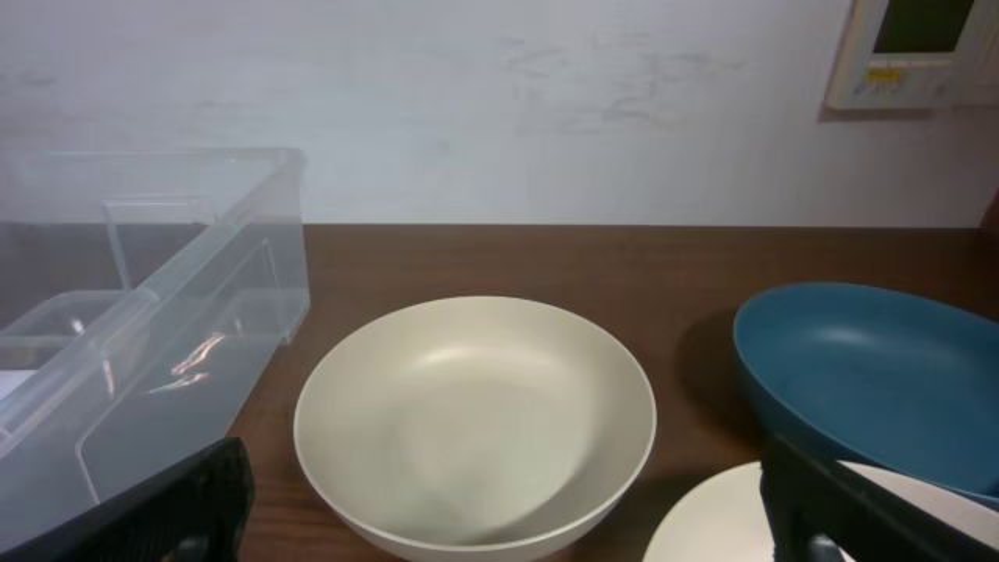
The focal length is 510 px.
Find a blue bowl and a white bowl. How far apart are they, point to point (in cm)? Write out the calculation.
Blue bowl: at (871, 359), depth ≈ 38.5 cm
White bowl: at (476, 411), depth ≈ 34.6 cm
Difference in the image plane ≈ 30.2 cm
Depth difference = 38.5 - 34.6 = 3.9 cm
Distance = √(difference in the image plane² + depth difference²) = √(30.2² + 3.9²) = 30.5 cm
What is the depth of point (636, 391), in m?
0.303
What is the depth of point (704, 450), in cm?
31.5
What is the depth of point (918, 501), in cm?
22.7
